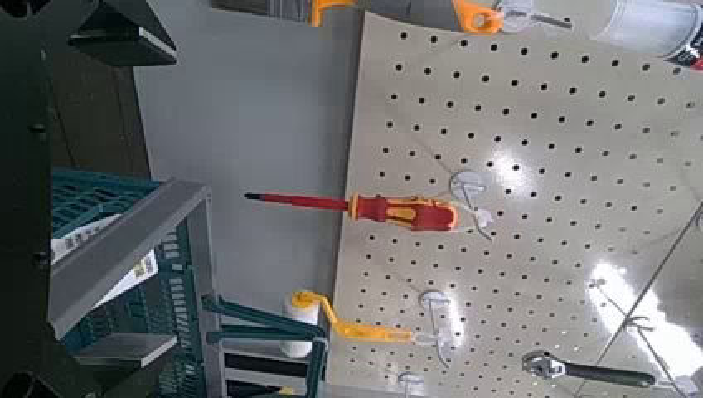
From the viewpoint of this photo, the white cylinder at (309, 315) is 42 cm away.
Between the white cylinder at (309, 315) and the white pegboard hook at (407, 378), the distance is 25 cm.
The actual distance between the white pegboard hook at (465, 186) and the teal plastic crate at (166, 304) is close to 34 cm.
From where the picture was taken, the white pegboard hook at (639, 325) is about 49 cm away.
